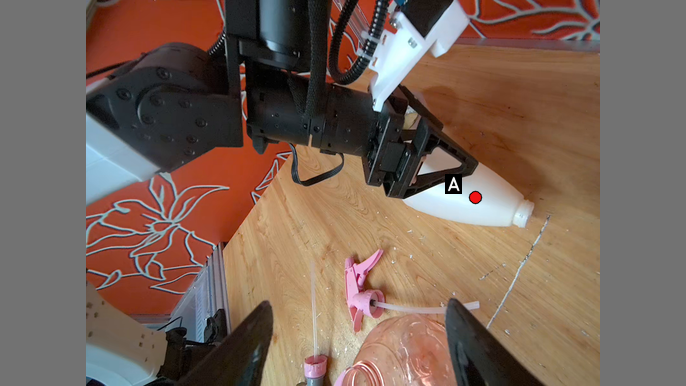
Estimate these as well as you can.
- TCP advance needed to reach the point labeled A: 4.8 inches.
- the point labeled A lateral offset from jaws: 4.4 inches to the right.
